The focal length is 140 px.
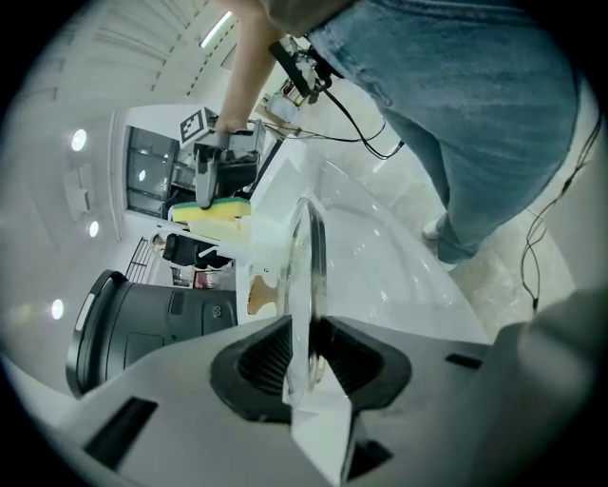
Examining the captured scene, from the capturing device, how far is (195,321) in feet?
1.331

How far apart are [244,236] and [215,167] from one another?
0.344 m

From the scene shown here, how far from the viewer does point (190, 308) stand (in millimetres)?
433

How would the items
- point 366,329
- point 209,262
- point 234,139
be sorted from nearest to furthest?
point 366,329 → point 234,139 → point 209,262

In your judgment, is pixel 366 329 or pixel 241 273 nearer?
pixel 366 329

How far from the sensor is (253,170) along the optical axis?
26.8 centimetres

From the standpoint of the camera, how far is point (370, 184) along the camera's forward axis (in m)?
1.036

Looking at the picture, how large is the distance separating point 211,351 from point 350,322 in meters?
0.082

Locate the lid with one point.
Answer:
[308, 257]

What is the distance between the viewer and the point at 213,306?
500 mm

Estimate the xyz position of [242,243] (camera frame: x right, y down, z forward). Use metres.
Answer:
(-0.240, 0.009, 0.531)

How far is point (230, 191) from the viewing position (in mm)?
262

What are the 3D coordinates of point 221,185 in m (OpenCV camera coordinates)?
(-0.162, -0.110, 0.247)

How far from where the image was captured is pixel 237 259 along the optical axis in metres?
0.471

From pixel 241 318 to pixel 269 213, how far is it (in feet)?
1.323

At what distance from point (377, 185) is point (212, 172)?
1116mm

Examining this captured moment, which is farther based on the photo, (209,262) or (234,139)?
(209,262)

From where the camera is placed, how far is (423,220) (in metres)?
0.719
